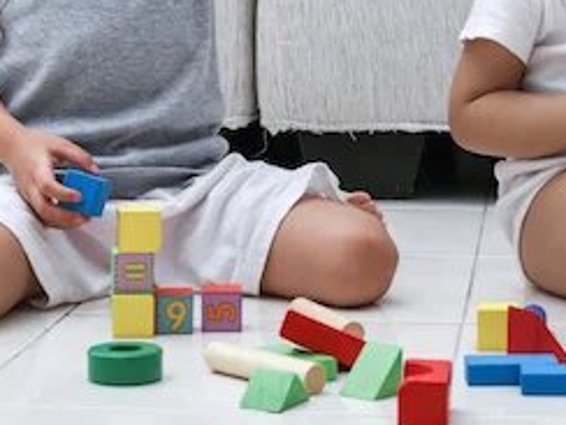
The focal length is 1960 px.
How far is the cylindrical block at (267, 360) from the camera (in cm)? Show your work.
Edges: (203, 353), (325, 380)
Physical size ≈ 8.1 cm
Apparent size = √((325 - 203)² + (380 - 353)²) = 125 px
Depth = focal length × physical size / apparent size = 1960 × 8.1 / 125 = 127.0 cm
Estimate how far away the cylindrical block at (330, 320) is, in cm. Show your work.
Edges: (291, 301), (365, 331)
Physical size ≈ 5.3 cm
Apparent size = √((365 - 291)² + (331 - 301)²) = 80 px
Depth = focal length × physical size / apparent size = 1960 × 5.3 / 80 = 129.8 cm
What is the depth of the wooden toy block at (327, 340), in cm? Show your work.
Edges: (283, 315), (359, 356)
Physical size ≈ 5.7 cm
Apparent size = √((359 - 283)² + (356 - 315)²) = 86 px
Depth = focal length × physical size / apparent size = 1960 × 5.7 / 86 = 129.9 cm
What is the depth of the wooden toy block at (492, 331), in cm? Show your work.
Edges: (492, 301), (491, 353)
Physical size ≈ 3.5 cm
Apparent size = √((492 - 491)² + (353 - 301)²) = 52 px
Depth = focal length × physical size / apparent size = 1960 × 3.5 / 52 = 131.9 cm
